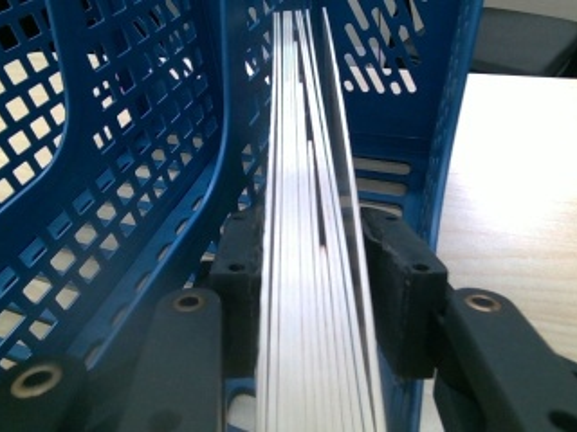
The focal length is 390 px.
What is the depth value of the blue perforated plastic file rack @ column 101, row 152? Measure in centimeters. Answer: 20.1
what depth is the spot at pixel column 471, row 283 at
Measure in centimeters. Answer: 21.9
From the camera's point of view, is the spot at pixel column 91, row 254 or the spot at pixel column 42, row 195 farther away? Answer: spot at pixel column 91, row 254
